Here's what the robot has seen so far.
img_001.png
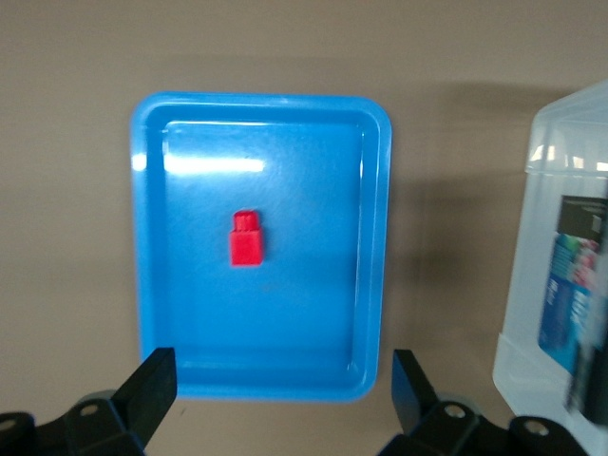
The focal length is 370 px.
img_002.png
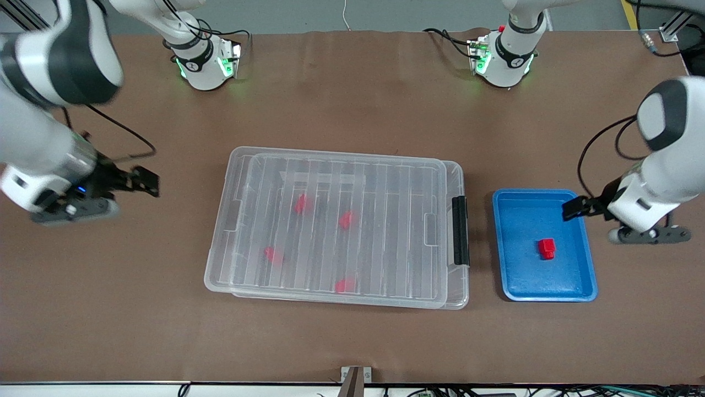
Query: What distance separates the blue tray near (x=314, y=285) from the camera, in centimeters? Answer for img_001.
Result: 42.3 centimetres
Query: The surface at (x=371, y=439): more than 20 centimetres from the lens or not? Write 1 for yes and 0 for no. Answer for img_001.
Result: 1
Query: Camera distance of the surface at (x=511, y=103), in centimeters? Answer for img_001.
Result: 39.6 centimetres
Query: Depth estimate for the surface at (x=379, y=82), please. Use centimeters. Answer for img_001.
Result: 39.1 centimetres
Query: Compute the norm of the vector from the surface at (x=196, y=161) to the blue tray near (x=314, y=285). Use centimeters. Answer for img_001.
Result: 19.1 centimetres
